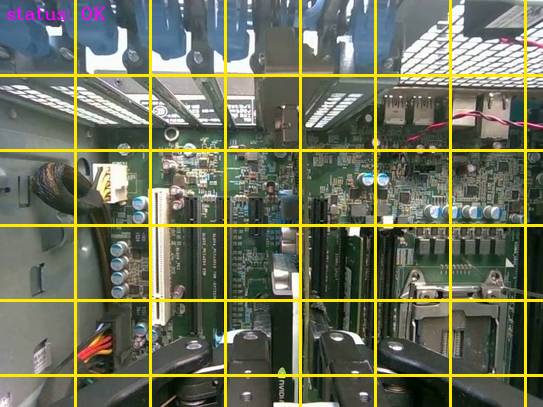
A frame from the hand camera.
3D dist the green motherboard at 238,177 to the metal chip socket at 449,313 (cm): 17
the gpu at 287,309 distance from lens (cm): 13
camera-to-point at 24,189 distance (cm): 15
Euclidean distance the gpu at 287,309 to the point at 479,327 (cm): 17
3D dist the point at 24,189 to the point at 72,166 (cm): 4
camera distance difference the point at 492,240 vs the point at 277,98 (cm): 9
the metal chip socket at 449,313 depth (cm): 22
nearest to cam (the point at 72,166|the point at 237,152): point at 72,166
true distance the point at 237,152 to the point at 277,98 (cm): 9
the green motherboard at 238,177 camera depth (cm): 22
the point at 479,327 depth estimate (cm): 23
